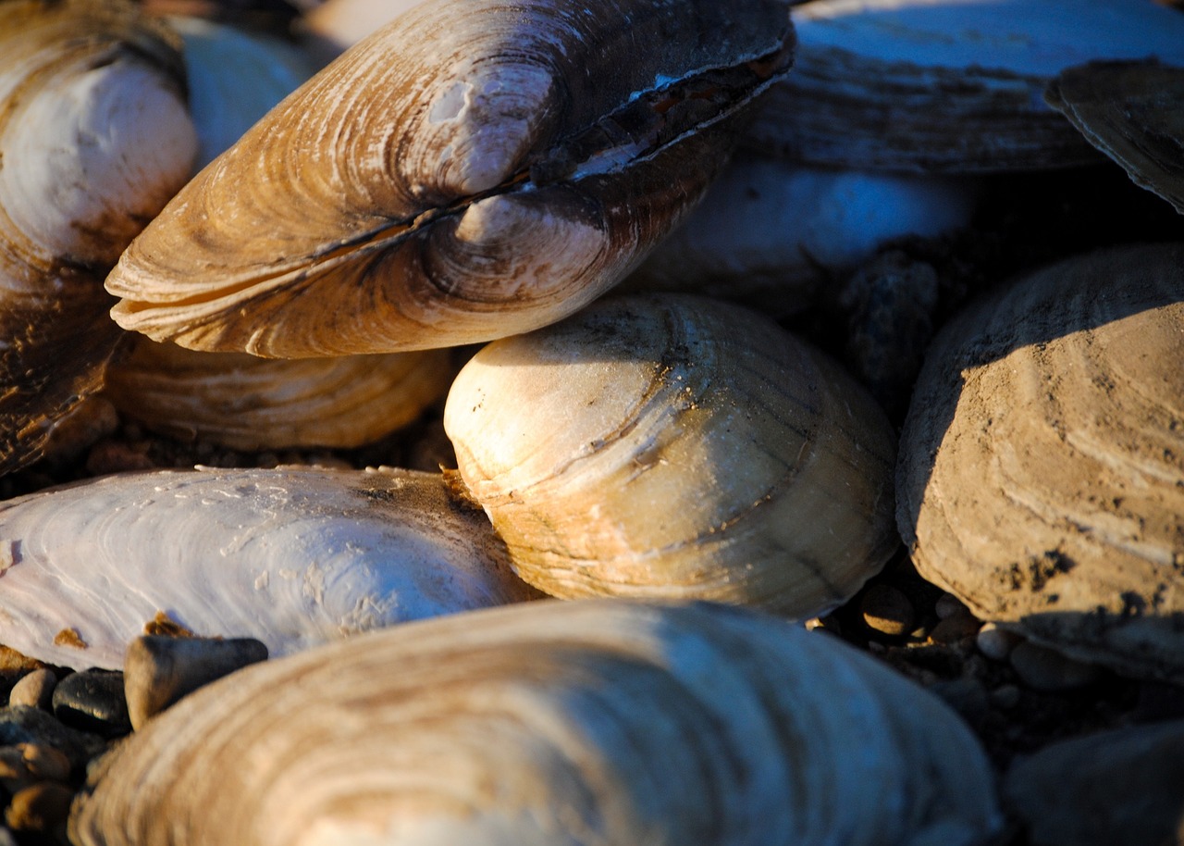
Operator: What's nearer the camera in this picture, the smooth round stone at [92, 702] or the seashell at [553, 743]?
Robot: seashell
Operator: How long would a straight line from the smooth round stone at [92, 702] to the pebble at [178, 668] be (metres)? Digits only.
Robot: 0.014
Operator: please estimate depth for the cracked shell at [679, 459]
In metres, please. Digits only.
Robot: 0.138
